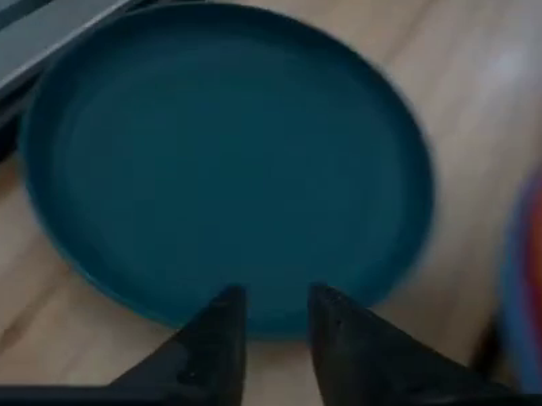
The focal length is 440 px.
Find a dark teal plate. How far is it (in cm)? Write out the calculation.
Location: (228, 146)
Edges: (18, 141), (433, 196)
Size in pixels = √((433 − 18)² + (196 − 141)²) = 419 px
Physical size ≈ 18.6 cm
Depth = focal length × physical size / size in pixels = 440 × 18.6 / 419 = 19.5 cm
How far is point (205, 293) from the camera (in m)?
0.18
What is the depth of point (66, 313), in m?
0.17
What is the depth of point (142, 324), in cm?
17.5
